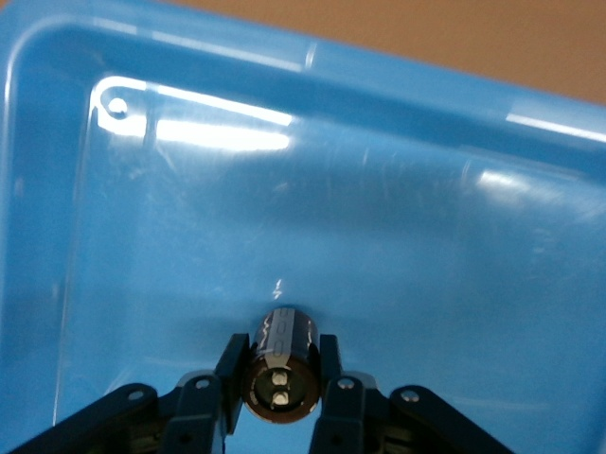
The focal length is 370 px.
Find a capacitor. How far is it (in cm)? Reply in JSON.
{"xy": [280, 392], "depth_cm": 13.9}
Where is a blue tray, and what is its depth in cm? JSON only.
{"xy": [209, 170], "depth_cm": 16.5}
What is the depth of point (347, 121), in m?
0.160
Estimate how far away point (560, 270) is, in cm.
17.6
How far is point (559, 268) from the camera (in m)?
0.176
